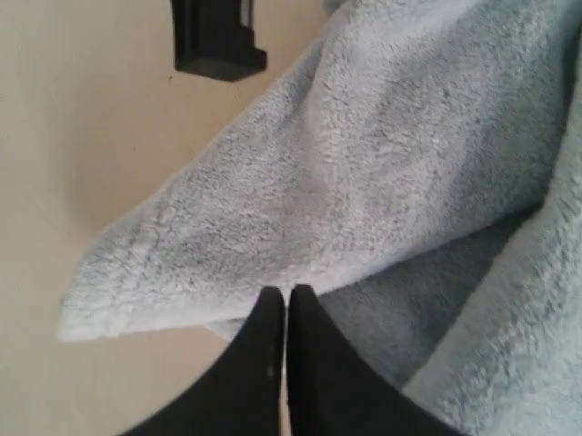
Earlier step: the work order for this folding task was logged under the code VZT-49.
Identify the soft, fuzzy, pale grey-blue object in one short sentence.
It is a fluffy piece of cloth, like a towel or blanket.
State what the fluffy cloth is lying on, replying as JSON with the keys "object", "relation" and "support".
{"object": "fluffy cloth", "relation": "on", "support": "tan surface"}
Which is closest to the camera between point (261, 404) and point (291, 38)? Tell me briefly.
That would be point (261, 404).
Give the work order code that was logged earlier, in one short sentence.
The work order code was VZT-49.
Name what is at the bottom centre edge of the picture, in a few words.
dark gripper fingers
